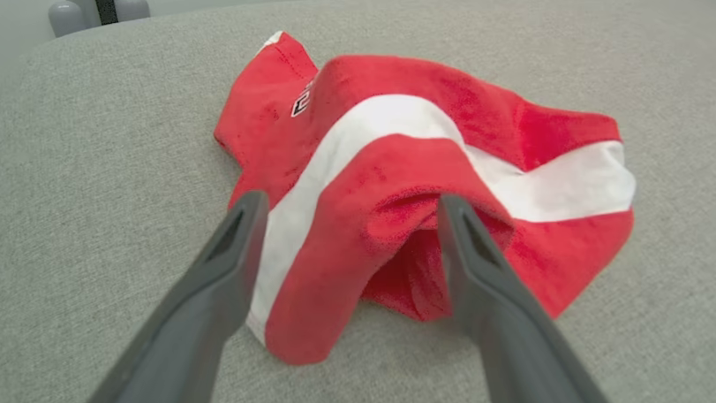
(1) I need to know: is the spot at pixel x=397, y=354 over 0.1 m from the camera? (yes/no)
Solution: yes
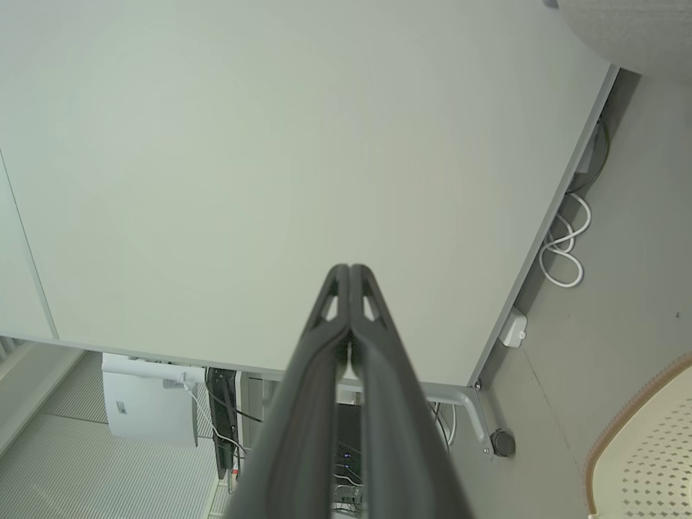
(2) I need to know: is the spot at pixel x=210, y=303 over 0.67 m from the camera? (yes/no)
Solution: yes
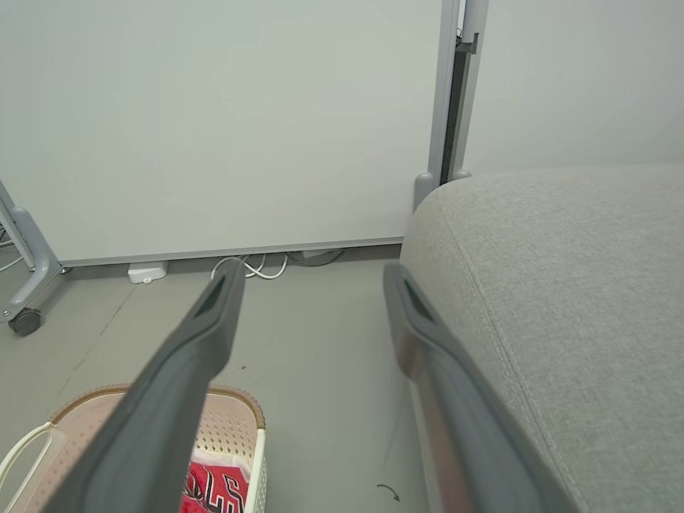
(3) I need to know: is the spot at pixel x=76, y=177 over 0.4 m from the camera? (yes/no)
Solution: yes
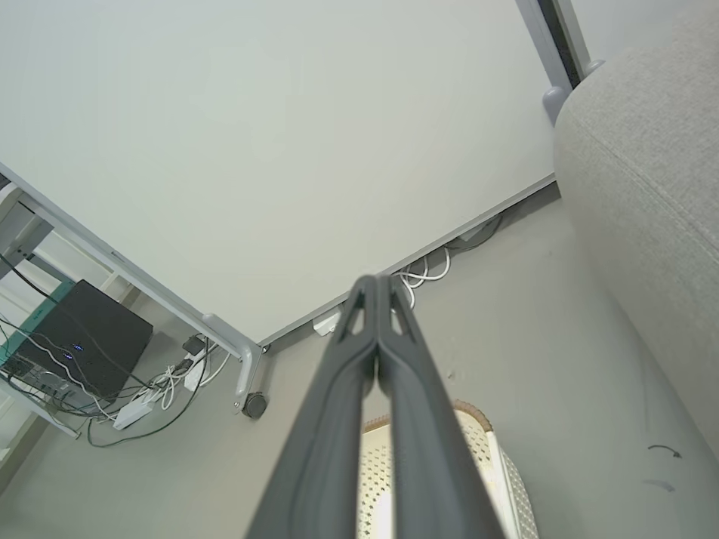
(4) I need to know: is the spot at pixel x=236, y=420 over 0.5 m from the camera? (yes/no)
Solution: yes
